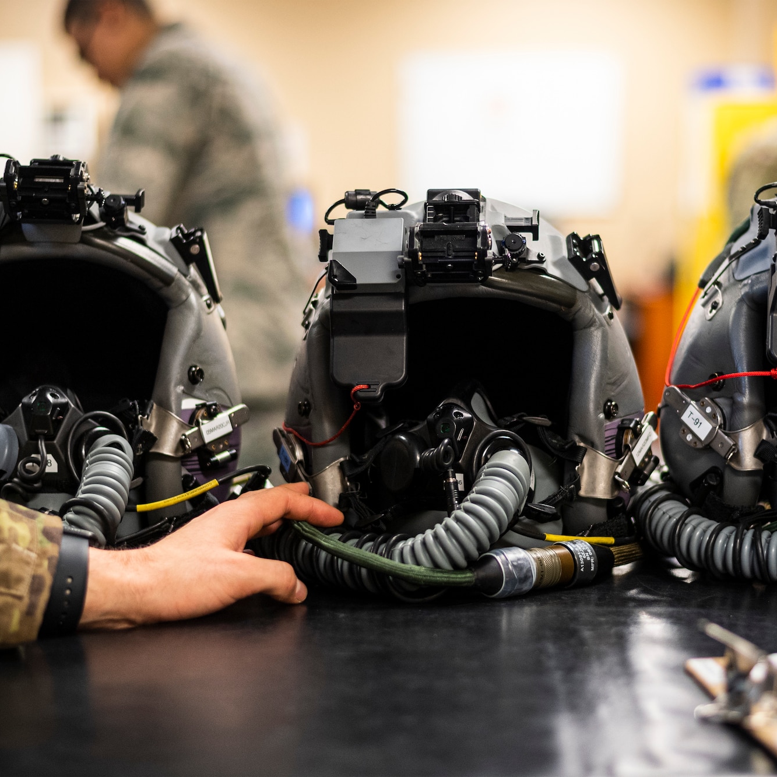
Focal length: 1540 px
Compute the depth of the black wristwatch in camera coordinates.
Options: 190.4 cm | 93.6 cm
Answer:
93.6 cm
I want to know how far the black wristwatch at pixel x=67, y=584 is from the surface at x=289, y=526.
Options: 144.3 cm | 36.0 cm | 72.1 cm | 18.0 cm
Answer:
18.0 cm
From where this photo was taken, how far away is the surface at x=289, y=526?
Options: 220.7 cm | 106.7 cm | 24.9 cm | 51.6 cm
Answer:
106.7 cm
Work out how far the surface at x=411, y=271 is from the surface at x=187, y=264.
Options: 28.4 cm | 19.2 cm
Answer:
19.2 cm
